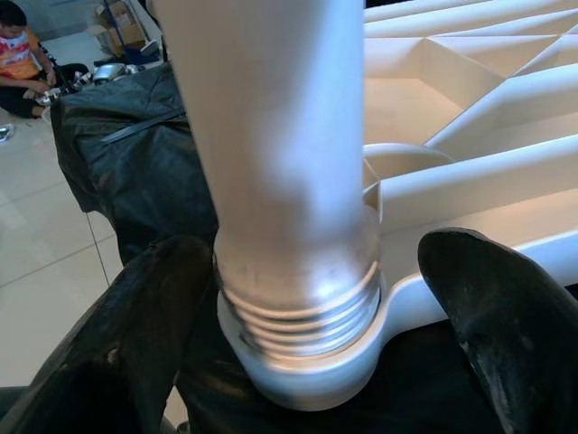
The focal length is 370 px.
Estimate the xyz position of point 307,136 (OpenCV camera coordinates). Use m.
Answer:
(0.003, -0.014, 0.064)

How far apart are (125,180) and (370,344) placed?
0.694ft

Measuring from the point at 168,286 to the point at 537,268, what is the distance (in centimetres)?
7.3

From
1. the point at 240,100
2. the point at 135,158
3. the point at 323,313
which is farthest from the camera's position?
the point at 135,158

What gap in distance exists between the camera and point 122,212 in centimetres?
22.1

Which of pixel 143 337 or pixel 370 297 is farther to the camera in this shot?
pixel 370 297

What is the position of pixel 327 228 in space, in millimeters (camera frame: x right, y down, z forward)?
(8, 3, 79)

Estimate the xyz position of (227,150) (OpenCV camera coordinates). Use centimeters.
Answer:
(-1.1, -1.2, 6.9)

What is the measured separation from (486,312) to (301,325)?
0.039m

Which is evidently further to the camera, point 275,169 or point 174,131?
point 174,131

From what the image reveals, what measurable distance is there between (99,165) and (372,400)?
249 millimetres

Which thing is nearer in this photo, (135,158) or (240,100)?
(240,100)

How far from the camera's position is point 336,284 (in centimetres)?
8.5

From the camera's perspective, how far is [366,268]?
0.295 ft

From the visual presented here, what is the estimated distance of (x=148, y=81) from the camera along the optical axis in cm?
38.6

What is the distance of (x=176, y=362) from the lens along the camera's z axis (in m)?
0.079

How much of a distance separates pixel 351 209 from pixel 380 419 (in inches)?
2.33

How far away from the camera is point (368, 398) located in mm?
102

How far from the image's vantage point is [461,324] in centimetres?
8.0

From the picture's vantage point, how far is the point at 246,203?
0.252 ft

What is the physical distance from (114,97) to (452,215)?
343 mm

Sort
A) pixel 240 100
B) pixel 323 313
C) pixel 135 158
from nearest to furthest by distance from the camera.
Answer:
pixel 240 100 → pixel 323 313 → pixel 135 158

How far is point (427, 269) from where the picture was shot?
91 mm
